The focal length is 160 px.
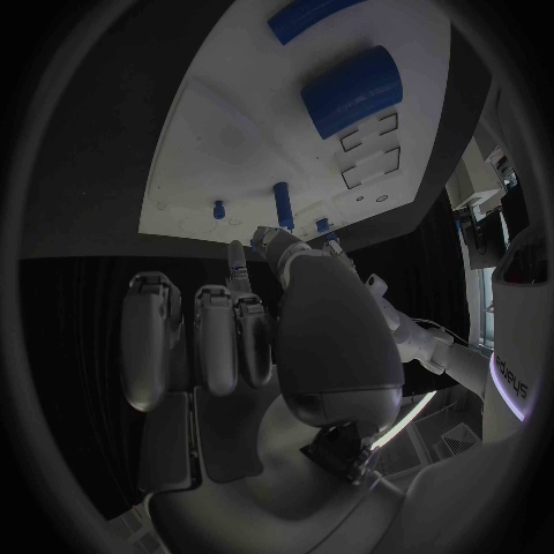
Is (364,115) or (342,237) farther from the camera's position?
(342,237)

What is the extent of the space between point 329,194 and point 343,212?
82 mm

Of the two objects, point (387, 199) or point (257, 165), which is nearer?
point (257, 165)

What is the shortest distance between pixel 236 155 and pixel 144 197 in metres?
0.124

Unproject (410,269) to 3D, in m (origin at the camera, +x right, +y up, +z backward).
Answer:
(1.396, 0.055, -1.221)

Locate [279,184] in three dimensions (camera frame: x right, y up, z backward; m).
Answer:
(0.008, 0.080, -0.158)

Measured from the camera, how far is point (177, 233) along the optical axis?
23.9cm

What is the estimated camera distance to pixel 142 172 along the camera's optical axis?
112 millimetres

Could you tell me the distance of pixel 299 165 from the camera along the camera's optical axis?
0.156m

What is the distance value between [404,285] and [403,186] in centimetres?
157.3

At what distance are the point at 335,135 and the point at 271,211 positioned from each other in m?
0.129

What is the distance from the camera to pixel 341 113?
6.9cm

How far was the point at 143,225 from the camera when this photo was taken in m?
0.184

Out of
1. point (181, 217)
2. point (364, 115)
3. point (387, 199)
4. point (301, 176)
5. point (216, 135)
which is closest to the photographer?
point (364, 115)

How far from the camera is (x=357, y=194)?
8.45 inches

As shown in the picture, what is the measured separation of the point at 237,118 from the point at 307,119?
0.193 ft

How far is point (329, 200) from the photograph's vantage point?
23.5 centimetres

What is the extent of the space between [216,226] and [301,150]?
17.4cm

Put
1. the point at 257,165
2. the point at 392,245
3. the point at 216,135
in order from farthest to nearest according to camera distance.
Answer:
the point at 392,245, the point at 257,165, the point at 216,135

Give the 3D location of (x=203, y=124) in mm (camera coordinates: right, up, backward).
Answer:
(-47, 83, -81)

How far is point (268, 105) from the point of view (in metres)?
0.090

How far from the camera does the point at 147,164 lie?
0.107 metres

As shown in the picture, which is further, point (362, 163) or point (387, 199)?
point (387, 199)
